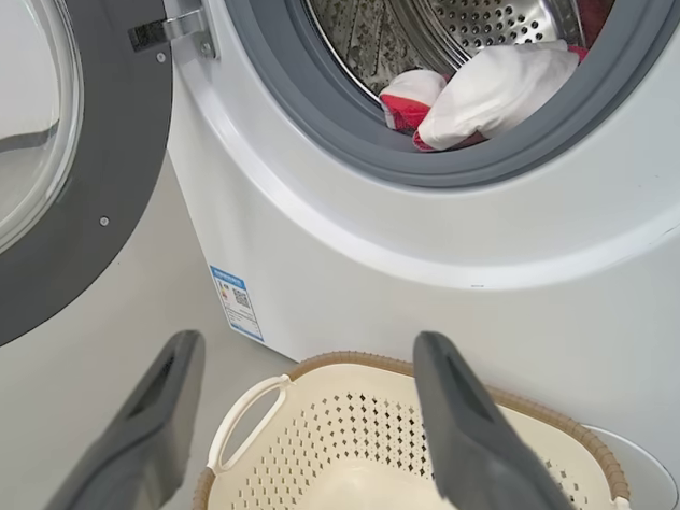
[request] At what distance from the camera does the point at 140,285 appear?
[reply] 843 mm
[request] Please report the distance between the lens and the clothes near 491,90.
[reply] 390 mm
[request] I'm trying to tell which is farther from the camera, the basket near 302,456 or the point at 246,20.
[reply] the basket near 302,456
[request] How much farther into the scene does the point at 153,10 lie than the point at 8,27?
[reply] 69 mm
